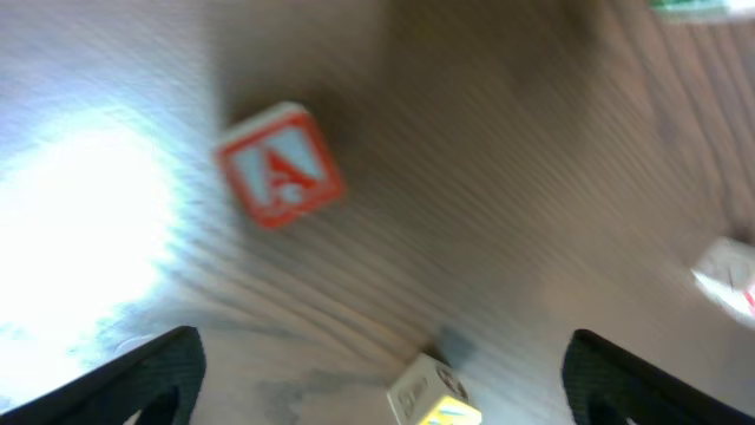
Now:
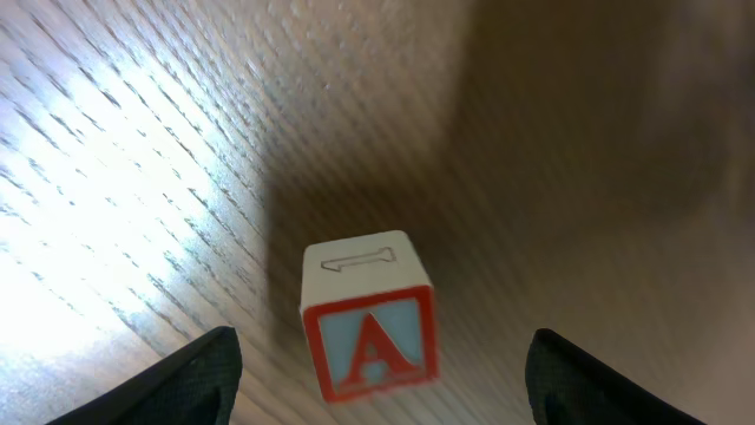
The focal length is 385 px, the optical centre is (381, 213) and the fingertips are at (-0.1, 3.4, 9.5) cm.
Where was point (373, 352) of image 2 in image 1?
[284, 178]
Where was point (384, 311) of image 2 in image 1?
[278, 142]
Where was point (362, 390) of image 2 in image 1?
[288, 211]
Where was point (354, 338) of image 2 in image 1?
[262, 168]
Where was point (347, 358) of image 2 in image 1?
[265, 186]
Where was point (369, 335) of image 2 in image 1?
[275, 164]
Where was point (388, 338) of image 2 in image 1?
[290, 163]
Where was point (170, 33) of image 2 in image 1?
out of view
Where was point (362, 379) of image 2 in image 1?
[283, 202]
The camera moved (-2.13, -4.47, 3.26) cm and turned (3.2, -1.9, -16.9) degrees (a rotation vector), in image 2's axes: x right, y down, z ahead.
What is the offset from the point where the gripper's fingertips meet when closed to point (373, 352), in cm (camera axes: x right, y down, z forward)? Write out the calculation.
Match in image 1: (284, 178)
Lens distortion: small
Corrected for the turn = (284, 178) rotated by (-3.2, 1.9, 16.9) degrees = (309, 175)
Disparity in y = 175 - 352 = -177 px
Pixels from centre = 175 - 213 = -38 px
Depth = (focal length * move down - pixels from centre * move ahead) / disparity = (385 * (-4.47) - (-38) * 3.26) / (-177) = (-1720.95 - (-123.88)) / (-177) = -1597.07 / (-177) = 9.0 cm
Right of the camera = (x - centre x) * depth / focal length = (373 - 381) * 9.0 / 385 = -0.2 cm
Down from the camera = (y - centre y) * depth / focal length = (352 - 213) * 9.0 / 385 = 3.2 cm
From the fingertips = (right, down, depth) - fingertips = (-0.2, 3.2, 9.0) - (-0.1, 3.4, 9.5) = (-0.1, -0.2, -0.5) cm
Between the fingers? yes
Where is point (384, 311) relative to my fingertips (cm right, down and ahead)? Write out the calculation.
Match in image 1: (278, 142)
Lens distortion: small
Corrected for the turn = (278, 142) rotated by (-3.2, 1.9, 16.9) degrees = (314, 140)
Disparity in y = 140 - 311 = -171 px
Pixels from centre = 140 - 213 = -73 px
Depth = (focal length * move down - pixels from centre * move ahead) / disparity = (385 * (-4.47) - (-73) * 3.26) / (-171) = (-1720.95 - (-237.98)) / (-171) = -1482.97 / (-171) = 8.7 cm
Right of the camera = (x - centre x) * depth / focal length = (384 - 381) * 8.7 / 385 = 0.1 cm
Down from the camera = (y - centre y) * depth / focal length = (311 - 213) * 8.7 / 385 = 2.2 cm
From the fingertips = (right, down, depth) - fingertips = (0.1, 2.2, 8.7) - (-0.1, 3.4, 9.5) = (0.2, -1.2, -0.8) cm
Between the fingers? maybe
